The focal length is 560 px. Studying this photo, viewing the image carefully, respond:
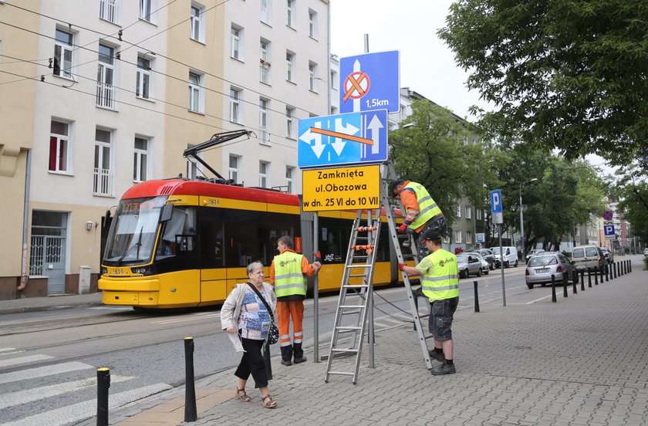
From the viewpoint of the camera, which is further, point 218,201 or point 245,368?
point 218,201

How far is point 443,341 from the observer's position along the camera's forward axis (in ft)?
22.1

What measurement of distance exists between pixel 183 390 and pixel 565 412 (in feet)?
13.0

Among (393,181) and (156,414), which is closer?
(156,414)

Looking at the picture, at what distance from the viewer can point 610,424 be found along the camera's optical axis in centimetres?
465

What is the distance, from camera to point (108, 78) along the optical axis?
73.5ft

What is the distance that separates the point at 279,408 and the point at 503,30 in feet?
21.6

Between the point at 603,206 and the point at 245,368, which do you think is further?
the point at 603,206

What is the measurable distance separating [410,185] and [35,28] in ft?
57.2

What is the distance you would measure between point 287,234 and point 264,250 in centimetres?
109

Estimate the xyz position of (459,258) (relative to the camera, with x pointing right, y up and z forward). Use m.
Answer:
(8.21, -2.78, 34.25)

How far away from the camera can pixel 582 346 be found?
8.41 meters

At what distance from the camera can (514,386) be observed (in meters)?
5.95

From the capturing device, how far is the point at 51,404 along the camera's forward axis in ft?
19.3

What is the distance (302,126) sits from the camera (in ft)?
25.4

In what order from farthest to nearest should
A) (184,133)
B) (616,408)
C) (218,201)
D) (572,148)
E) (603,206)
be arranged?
(603,206) > (184,133) > (218,201) > (572,148) > (616,408)

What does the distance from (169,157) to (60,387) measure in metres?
19.0

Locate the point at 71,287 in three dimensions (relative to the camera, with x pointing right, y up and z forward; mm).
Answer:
(-9124, -2688, 20391)

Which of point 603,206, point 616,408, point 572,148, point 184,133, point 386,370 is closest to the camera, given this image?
point 616,408

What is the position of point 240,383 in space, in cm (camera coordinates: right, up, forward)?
(-84, -171, 566)

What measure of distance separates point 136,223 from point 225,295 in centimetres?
288

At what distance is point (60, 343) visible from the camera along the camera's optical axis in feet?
31.3

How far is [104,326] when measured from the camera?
1198 cm
